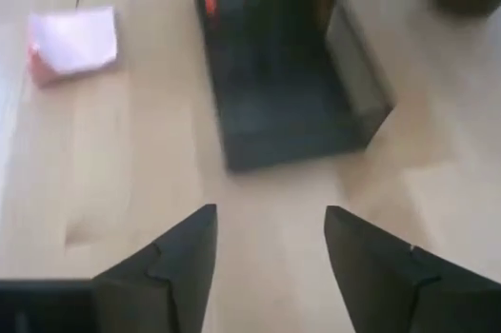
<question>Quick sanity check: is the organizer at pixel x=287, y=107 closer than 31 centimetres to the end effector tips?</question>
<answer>yep</answer>
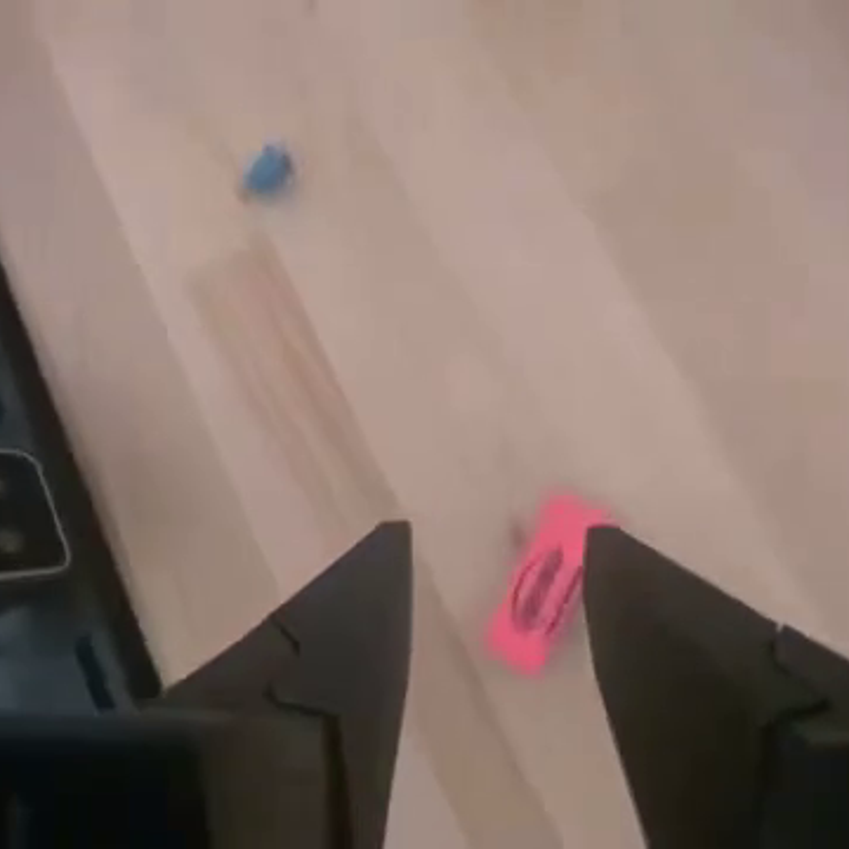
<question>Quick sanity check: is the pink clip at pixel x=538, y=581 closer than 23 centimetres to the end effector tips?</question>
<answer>yep</answer>
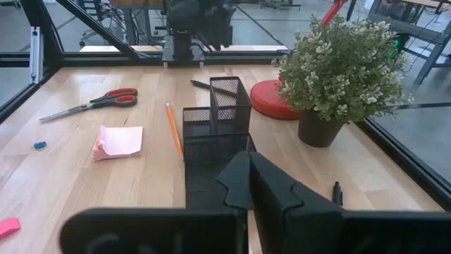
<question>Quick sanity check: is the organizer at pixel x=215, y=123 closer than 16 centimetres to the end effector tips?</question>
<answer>nope</answer>
